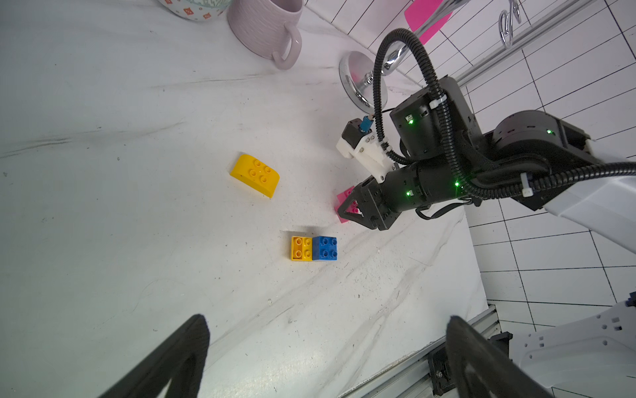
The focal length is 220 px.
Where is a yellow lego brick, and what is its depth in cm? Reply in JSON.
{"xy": [250, 171], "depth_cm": 30.0}
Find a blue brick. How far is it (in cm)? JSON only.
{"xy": [325, 243], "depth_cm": 32.2}
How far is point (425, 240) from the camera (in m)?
0.558
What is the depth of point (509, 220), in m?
0.682
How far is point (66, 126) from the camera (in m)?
0.217
